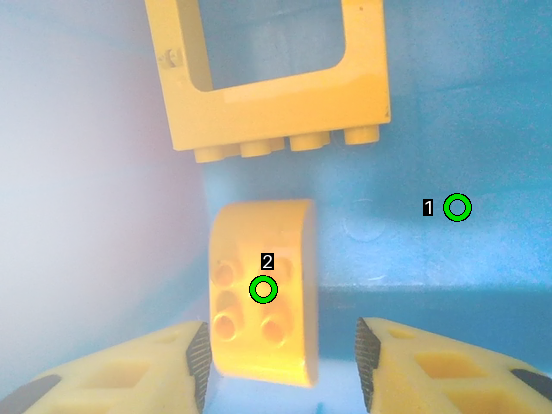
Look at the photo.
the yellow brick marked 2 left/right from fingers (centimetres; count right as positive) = -0.6
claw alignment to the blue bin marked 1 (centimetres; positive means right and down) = (+6.1, -2.3)
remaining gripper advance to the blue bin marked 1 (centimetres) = 3.4
